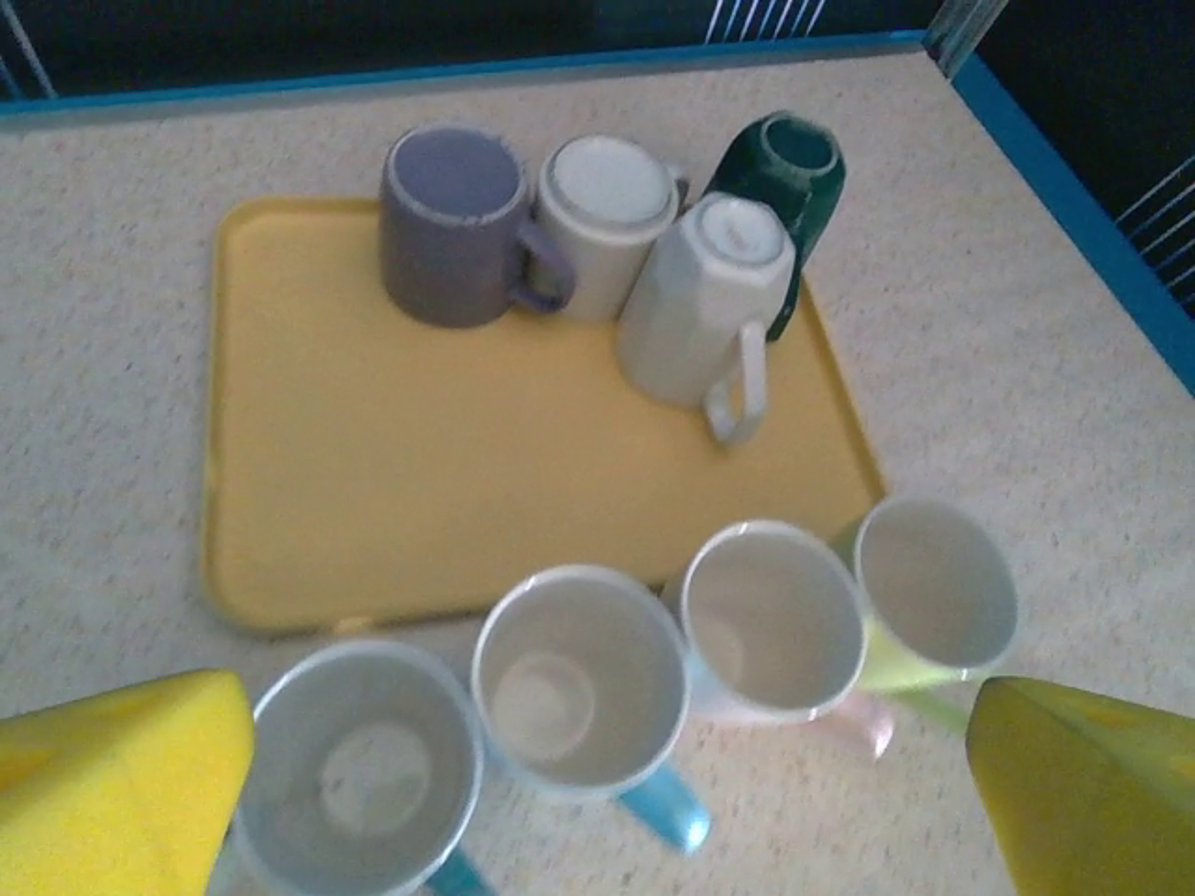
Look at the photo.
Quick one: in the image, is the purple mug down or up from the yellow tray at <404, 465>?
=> Up
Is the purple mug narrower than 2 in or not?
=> Nope
